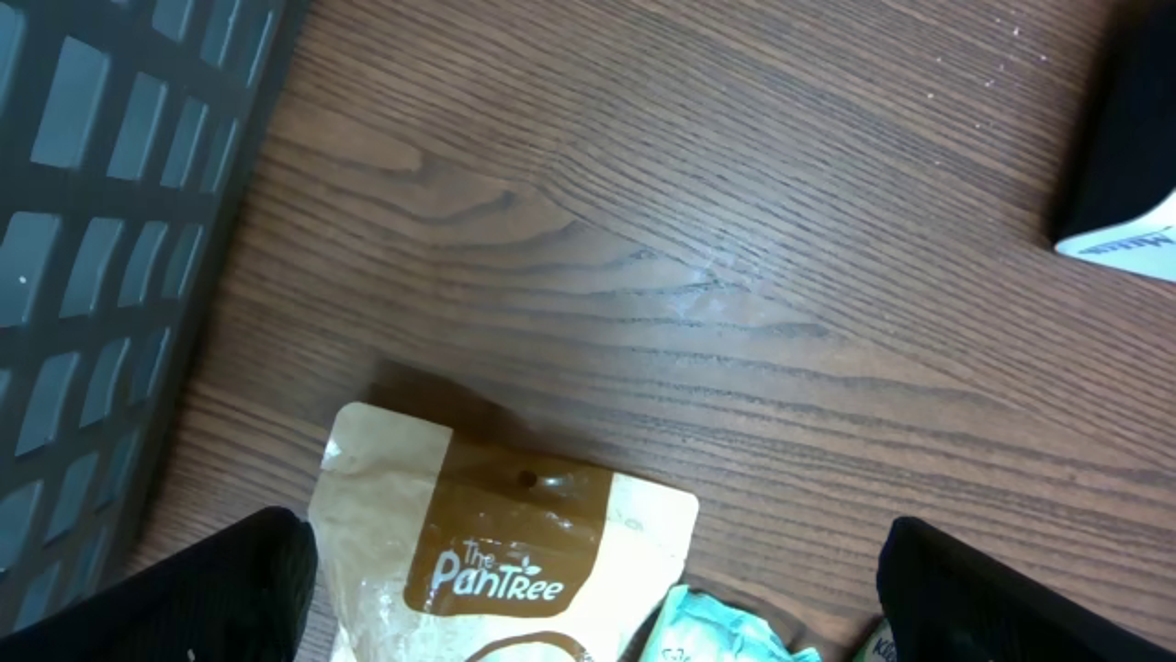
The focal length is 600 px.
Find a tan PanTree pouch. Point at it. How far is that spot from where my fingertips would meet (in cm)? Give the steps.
Where the fingertips would meet: pixel (584, 543), depth ≈ 9.5 cm
Tan PanTree pouch: pixel (504, 552), depth ≈ 22.6 cm
Ahead = object depth − fingertip depth = 22.6 − 9.5 = 13.1 cm
Right of the fingertips ≈ -3.1 cm
Down from the fingertips ≈ 5.0 cm
Straight-line distance = √(ahead² + right² + down²) = √(13.1² + (-3.1)² + 5.0²) = 14.4 cm
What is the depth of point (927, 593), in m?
0.08
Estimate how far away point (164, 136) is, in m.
0.16
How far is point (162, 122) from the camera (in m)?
0.15
